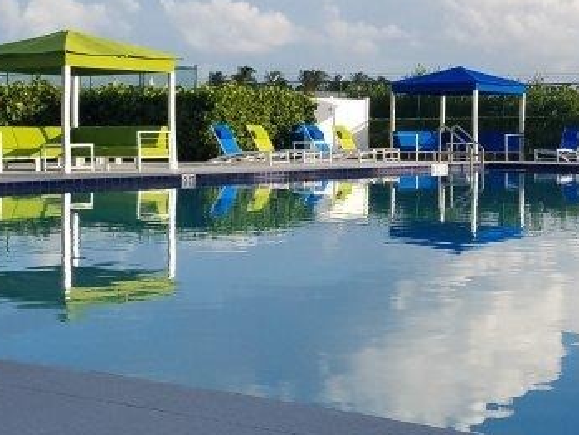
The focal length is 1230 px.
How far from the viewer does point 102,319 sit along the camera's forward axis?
6738 millimetres

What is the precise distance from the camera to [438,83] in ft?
70.6

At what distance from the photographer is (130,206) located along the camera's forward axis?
14.0 metres

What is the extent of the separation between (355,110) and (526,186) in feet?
30.0

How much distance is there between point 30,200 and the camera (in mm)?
14738

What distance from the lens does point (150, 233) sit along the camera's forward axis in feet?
36.4

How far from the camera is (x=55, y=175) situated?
17353mm

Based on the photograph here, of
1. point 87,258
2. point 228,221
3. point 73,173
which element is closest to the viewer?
point 87,258

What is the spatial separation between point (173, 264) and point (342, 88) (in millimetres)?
22359

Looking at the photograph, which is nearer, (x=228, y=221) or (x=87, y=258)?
(x=87, y=258)

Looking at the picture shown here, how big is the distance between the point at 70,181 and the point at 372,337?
10559 mm

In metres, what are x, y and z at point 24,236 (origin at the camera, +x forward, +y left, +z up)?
(10.71, 2.24, -0.15)

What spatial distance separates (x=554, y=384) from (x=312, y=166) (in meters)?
14.2

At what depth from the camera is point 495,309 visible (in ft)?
22.8

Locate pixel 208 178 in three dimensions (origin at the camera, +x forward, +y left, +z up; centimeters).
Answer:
(1775, 115, 56)

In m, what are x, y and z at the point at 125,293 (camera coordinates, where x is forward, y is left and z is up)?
(7.64, 0.99, -0.45)

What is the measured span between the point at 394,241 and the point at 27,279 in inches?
134

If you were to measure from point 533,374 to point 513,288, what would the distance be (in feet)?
8.15

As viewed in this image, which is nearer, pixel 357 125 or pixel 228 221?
pixel 228 221

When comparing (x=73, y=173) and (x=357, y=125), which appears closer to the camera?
(x=73, y=173)

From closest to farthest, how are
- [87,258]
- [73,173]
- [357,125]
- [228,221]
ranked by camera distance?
[87,258] < [228,221] < [73,173] < [357,125]

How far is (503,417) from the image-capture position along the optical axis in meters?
4.62

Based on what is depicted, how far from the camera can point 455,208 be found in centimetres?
1409
